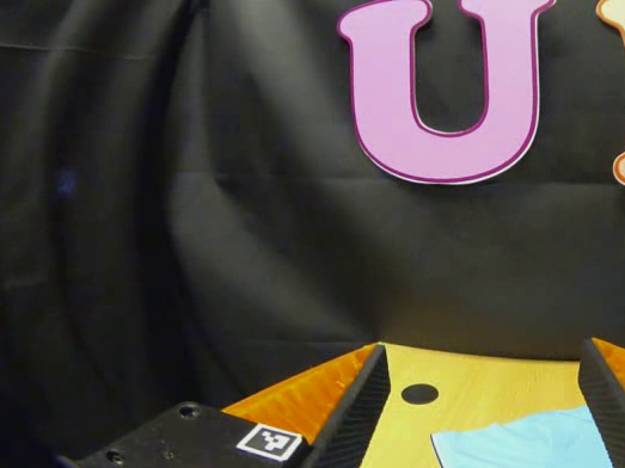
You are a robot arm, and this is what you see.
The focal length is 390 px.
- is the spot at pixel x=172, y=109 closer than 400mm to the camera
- No.
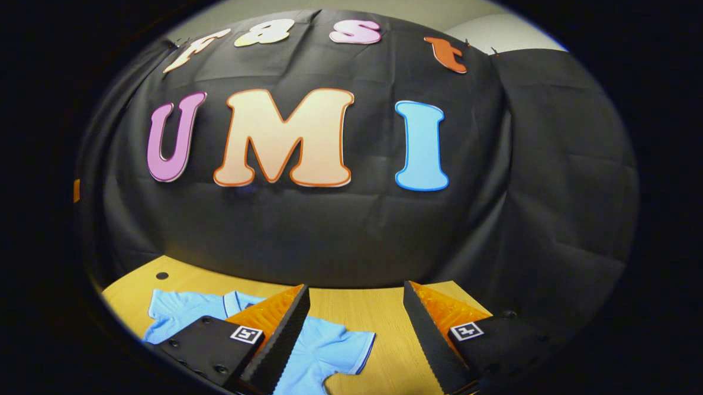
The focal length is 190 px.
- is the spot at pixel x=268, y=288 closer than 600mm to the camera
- Yes.
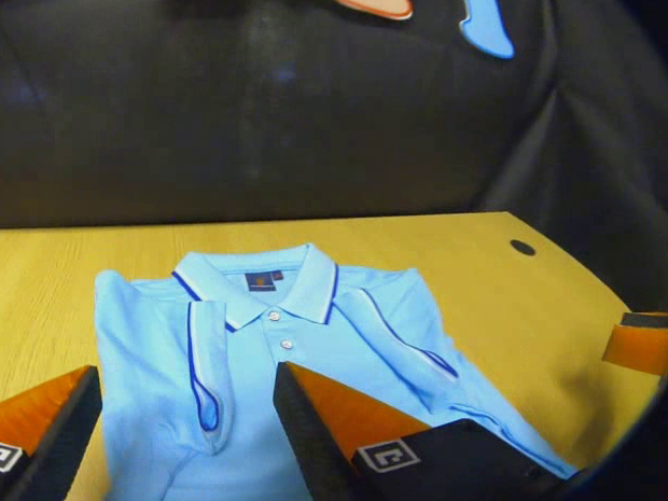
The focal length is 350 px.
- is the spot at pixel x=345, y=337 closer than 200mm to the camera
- No.
